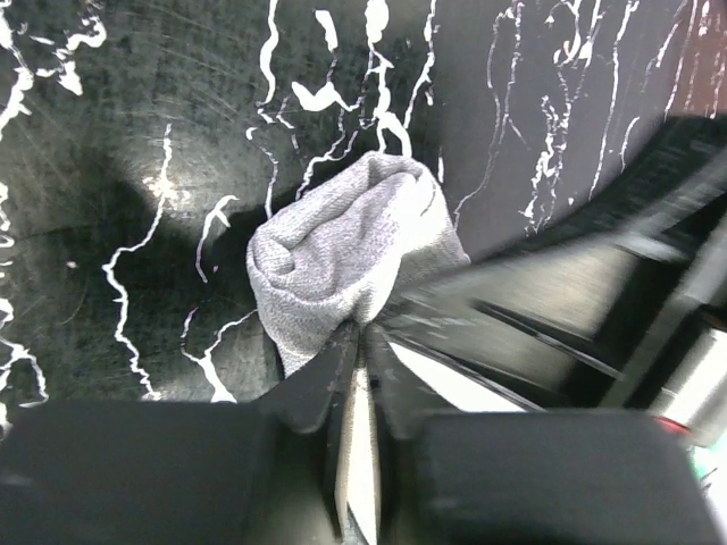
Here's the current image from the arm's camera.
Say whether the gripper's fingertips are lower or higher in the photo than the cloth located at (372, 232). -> lower
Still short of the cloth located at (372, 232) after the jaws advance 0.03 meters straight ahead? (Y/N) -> N
